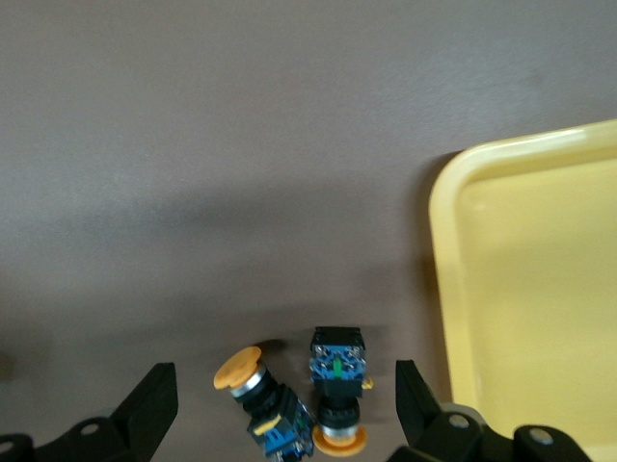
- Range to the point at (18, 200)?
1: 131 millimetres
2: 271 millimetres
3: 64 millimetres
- 2
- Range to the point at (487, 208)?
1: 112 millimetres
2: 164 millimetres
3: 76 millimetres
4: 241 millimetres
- 4
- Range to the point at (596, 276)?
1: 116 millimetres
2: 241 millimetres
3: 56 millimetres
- 2
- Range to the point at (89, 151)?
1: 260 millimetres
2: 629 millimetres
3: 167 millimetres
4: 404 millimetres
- 1
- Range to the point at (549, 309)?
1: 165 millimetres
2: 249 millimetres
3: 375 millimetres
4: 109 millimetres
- 2
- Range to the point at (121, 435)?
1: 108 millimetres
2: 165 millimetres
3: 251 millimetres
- 1
